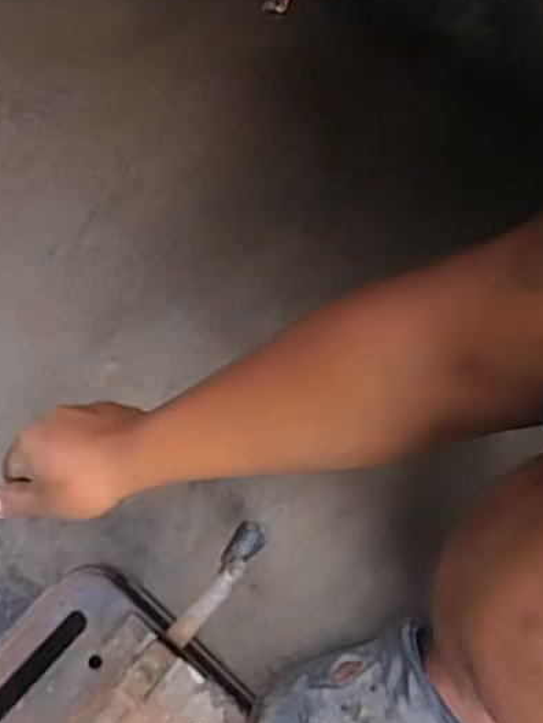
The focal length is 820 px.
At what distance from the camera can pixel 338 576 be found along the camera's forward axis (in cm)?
70.1

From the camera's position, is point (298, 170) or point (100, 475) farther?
point (298, 170)

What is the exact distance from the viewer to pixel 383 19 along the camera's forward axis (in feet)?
2.539

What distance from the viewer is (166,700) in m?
0.587

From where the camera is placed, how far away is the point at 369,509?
718 mm

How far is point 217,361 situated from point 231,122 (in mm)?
250

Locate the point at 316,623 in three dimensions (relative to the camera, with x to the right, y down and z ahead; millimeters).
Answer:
(35, 215, 686)

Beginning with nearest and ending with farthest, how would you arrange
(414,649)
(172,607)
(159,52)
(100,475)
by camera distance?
1. (100,475)
2. (414,649)
3. (172,607)
4. (159,52)

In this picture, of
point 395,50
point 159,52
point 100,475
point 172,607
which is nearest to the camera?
point 100,475

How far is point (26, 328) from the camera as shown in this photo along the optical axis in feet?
2.415

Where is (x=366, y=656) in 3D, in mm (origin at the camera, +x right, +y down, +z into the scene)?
(68, 218, 621)

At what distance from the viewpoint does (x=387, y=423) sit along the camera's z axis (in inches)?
17.19

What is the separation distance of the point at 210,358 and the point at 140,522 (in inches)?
6.35

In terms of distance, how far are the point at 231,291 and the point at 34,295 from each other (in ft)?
0.604

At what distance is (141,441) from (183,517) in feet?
0.669

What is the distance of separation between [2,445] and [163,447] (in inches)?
10.26

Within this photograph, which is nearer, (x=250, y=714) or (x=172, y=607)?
(x=250, y=714)

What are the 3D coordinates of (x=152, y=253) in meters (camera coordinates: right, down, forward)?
(-0.115, -0.104, 0.780)

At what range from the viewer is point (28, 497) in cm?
56.9

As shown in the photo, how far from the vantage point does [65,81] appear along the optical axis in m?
0.826

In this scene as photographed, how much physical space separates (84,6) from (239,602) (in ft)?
2.060

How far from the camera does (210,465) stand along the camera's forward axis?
508 millimetres

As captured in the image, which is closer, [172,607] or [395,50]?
[172,607]
